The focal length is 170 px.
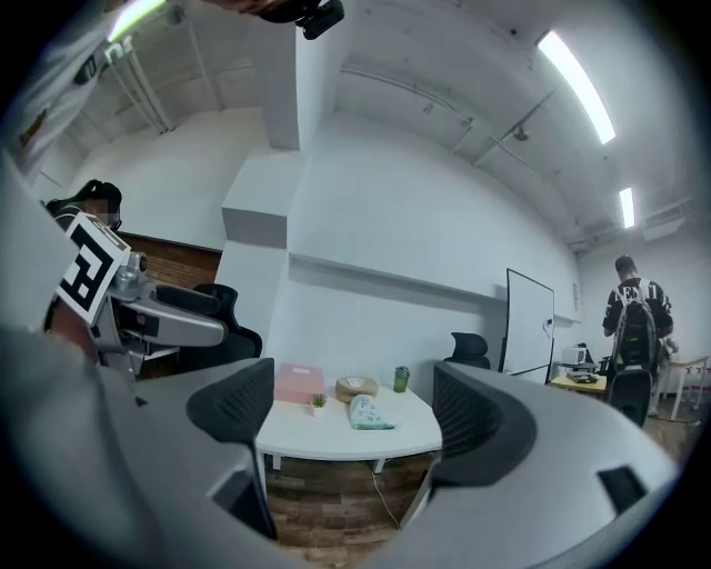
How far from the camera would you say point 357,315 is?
1107 millimetres

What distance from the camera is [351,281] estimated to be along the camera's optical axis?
1135mm

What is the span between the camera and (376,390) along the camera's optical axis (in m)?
0.717

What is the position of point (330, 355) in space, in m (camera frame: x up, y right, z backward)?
(-0.485, -0.161, -1.030)

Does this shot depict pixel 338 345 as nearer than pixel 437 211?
Yes

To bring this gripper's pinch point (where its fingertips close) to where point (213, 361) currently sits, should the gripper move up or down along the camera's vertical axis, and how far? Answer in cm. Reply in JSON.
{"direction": "down", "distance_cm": 31.8}

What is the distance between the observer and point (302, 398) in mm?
591

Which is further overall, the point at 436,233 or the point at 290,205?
the point at 436,233

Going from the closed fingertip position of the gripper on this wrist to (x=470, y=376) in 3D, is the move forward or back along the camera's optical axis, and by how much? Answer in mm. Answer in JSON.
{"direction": "back", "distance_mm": 47}

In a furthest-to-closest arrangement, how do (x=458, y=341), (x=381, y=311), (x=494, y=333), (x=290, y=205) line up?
1. (x=494, y=333)
2. (x=381, y=311)
3. (x=458, y=341)
4. (x=290, y=205)

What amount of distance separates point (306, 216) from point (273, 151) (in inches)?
19.14

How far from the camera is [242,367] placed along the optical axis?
0.065 m

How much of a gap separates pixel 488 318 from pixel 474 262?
59.5 centimetres

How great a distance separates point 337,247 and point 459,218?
108.1cm

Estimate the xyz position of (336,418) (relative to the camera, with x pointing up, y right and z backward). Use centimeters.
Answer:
(-53.6, -7.4, -54.1)

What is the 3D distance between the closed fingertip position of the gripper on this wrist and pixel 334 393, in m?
0.833

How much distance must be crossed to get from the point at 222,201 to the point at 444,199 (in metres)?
1.728

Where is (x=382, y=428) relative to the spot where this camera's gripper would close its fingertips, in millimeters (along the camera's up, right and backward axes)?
(-497, 109, -393)

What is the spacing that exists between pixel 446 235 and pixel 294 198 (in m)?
1.093

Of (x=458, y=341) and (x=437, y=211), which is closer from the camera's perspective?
(x=458, y=341)

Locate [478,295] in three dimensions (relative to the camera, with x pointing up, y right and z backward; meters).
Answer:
(-0.119, 1.013, -1.197)

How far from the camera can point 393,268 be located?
1041 millimetres

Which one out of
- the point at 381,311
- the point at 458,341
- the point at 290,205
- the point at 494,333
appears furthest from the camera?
the point at 494,333

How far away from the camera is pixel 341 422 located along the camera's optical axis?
51.8 cm

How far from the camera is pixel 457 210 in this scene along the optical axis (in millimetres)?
1260

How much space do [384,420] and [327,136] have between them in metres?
1.905

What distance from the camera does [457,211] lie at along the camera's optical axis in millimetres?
1258
